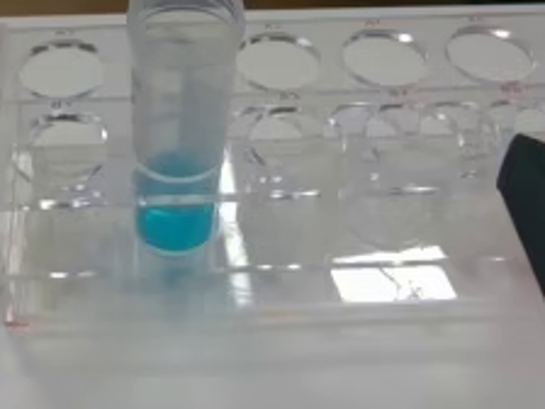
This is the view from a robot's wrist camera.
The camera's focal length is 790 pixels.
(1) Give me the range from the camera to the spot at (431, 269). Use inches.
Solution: 12.0 in
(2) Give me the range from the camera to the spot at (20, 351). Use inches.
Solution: 10.3 in
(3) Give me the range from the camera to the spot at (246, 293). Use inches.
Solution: 11.4 in
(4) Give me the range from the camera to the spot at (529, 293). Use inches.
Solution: 12.0 in
